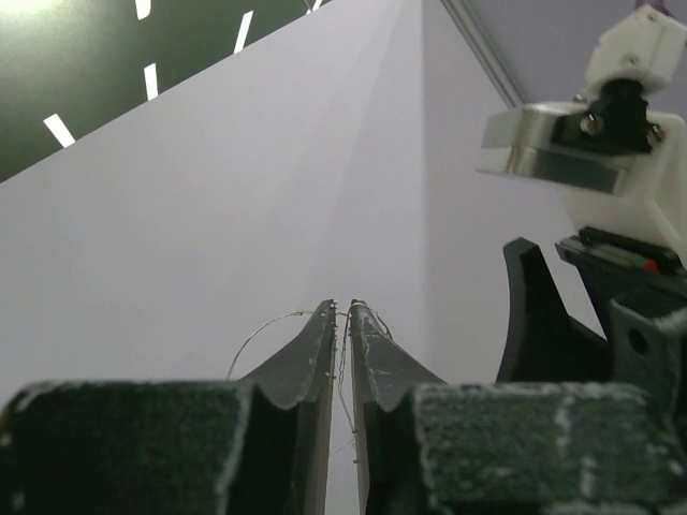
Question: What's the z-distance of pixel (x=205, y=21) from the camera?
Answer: approx. 271.6 cm

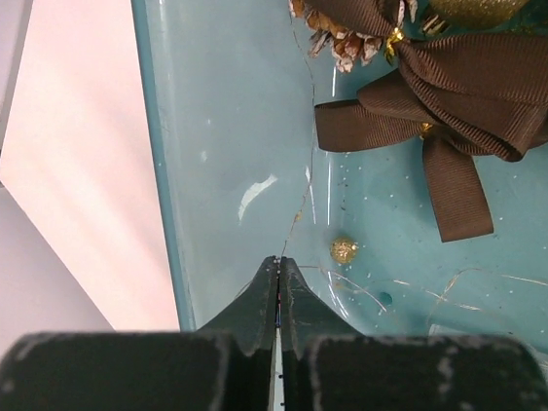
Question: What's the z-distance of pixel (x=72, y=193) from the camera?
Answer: approx. 32.2 cm

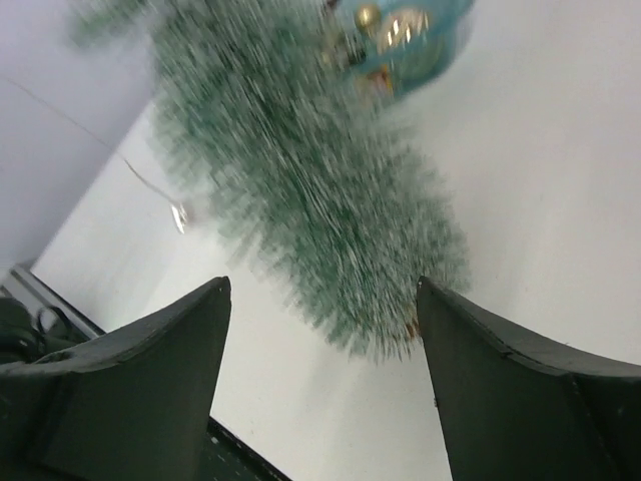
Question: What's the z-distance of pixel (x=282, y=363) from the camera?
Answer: approx. 38.5 cm

